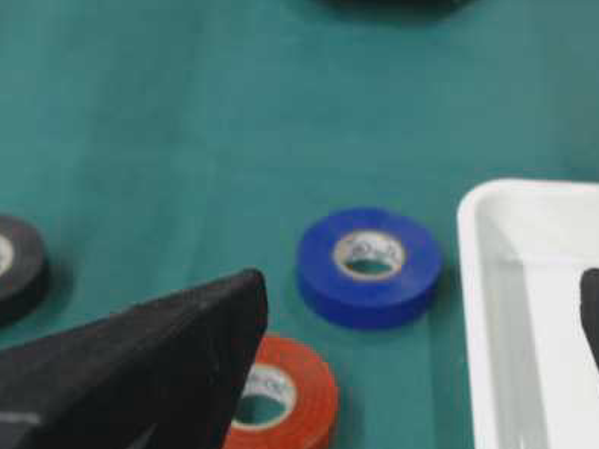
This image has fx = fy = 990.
Input: Can I get the width of the tape @ <370, 262> in centimeters?
Output: roughly 7.1 centimeters
Input: Along the viewing direction, how far away is the tape @ <370, 262> in centimeters?
Output: roughly 51.8 centimeters
